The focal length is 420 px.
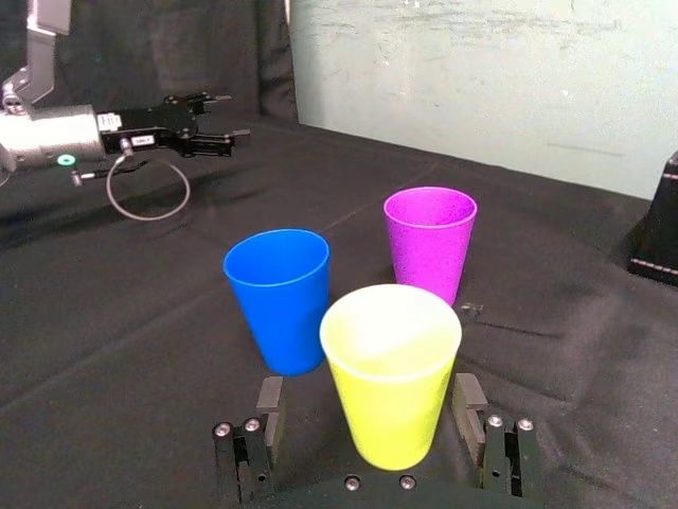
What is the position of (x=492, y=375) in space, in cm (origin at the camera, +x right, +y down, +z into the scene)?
(9.4, 7.3, 26.3)

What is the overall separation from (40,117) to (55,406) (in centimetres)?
27.6

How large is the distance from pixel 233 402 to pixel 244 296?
75mm

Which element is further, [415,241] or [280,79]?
[280,79]

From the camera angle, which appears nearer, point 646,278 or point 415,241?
point 415,241

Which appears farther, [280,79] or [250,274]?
[280,79]

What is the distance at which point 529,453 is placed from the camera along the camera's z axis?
0.463 feet

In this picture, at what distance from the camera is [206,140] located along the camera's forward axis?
0.444 meters

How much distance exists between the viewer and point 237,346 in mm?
306

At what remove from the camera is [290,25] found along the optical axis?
3.656 feet

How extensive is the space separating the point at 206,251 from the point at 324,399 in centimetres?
23.0

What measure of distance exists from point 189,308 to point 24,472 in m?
0.150

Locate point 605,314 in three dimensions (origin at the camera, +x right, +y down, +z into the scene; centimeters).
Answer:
(19.1, 3.9, 30.1)

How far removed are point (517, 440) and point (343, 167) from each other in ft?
1.631

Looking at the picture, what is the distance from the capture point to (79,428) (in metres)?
0.254

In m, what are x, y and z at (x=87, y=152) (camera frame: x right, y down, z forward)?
(-0.255, -0.109, 0.412)

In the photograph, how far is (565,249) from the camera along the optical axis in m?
0.376

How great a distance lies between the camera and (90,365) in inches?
11.80

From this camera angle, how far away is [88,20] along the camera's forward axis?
0.713 metres

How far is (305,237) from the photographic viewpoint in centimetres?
27.4

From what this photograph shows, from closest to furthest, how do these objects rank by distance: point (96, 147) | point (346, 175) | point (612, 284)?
point (612, 284), point (96, 147), point (346, 175)

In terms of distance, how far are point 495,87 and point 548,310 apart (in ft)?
1.983

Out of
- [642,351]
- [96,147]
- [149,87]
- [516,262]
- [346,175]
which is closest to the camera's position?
[642,351]
